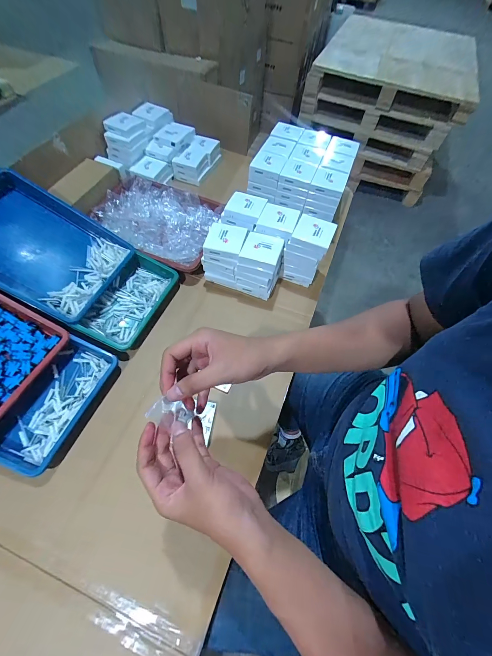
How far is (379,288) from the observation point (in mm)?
1779

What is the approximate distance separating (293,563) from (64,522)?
411 millimetres

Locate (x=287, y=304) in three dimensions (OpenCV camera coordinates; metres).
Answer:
(0.107, -0.061, 0.700)

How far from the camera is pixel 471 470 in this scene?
0.192 metres

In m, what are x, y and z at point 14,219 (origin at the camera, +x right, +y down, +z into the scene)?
(-0.497, -0.233, 0.588)

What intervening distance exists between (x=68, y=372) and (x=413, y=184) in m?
2.583

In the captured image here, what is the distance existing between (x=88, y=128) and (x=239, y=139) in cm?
54.4

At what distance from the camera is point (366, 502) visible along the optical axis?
289 mm

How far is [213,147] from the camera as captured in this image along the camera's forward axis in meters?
0.855

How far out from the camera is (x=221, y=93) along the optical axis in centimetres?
84.4

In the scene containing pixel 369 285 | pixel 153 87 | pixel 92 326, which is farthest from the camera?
pixel 369 285

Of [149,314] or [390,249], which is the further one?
[390,249]

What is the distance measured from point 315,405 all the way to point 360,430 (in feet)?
0.730

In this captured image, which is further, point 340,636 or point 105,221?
point 105,221

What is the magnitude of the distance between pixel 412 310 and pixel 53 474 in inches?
26.37

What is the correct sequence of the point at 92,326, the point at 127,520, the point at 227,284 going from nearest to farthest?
the point at 127,520 → the point at 92,326 → the point at 227,284

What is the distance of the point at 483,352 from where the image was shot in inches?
8.64

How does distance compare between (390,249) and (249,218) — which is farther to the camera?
(390,249)

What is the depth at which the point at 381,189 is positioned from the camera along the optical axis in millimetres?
2087

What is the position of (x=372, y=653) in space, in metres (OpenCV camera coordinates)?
(0.112, 0.289, 0.244)

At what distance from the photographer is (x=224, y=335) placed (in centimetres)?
32.9

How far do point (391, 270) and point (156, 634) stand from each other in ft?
6.355

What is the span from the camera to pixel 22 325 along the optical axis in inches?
21.07
